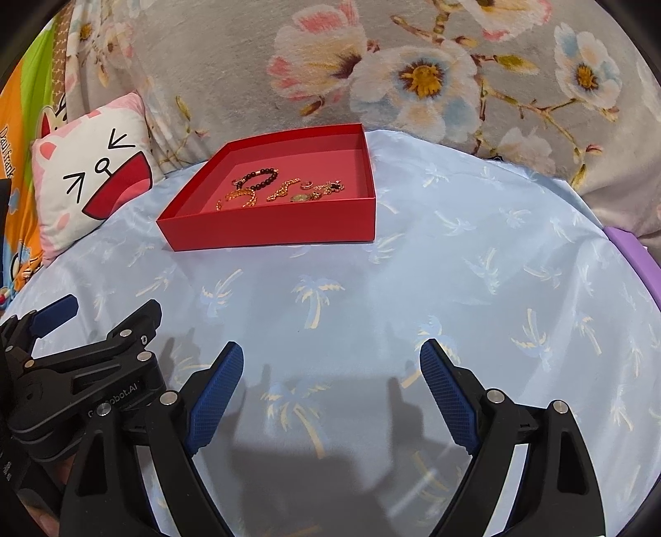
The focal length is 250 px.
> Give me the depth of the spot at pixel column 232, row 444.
around 0.116 m
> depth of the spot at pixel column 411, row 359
around 0.156 m
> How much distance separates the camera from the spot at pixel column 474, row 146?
around 0.360 m
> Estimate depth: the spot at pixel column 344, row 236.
around 0.245 m
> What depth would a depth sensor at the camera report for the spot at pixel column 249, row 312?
around 0.193 m
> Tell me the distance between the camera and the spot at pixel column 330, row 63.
around 0.303 m
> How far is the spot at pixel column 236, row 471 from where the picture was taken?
around 0.104 m
